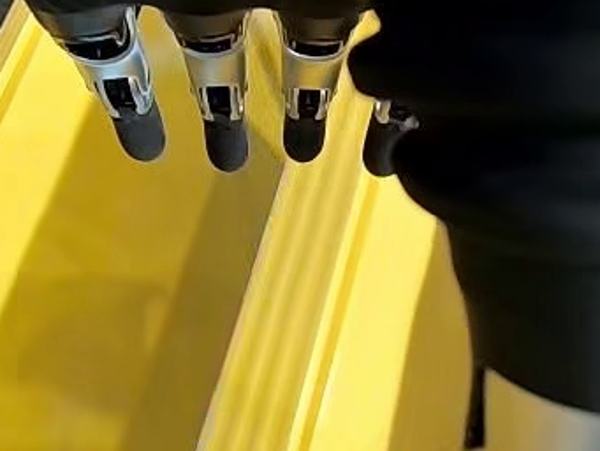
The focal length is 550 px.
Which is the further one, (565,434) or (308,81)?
(308,81)

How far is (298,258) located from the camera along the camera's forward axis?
22.4 cm

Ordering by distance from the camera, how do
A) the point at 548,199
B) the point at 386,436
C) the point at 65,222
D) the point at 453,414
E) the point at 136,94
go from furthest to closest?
the point at 65,222 > the point at 453,414 > the point at 386,436 > the point at 136,94 > the point at 548,199

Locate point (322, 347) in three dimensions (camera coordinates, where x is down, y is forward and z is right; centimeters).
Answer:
(4.7, 20.9, 0.9)

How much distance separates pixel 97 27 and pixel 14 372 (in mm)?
418

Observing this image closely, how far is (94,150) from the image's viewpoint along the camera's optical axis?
0.504m

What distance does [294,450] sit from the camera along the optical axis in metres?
0.196

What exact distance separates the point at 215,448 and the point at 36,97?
0.367m

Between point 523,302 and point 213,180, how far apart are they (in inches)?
23.94

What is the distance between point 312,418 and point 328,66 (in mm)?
127

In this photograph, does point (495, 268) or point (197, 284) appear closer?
point (495, 268)

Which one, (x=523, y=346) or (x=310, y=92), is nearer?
(x=523, y=346)

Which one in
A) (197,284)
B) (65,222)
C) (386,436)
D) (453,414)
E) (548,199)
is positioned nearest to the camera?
(548,199)

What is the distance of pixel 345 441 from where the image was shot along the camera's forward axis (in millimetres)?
225

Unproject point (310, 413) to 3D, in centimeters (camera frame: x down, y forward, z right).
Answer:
(7.1, 20.2, 0.4)

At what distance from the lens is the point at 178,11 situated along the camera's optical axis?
0.319 feet

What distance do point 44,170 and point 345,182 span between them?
33.2 cm

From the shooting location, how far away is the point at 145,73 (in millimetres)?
140

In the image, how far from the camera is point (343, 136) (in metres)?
0.237

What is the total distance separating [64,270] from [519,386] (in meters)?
0.476

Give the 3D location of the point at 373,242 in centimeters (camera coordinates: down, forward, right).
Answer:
(0.7, 23.6, 3.1)

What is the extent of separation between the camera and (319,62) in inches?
5.53

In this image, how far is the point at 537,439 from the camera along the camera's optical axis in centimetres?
6.8
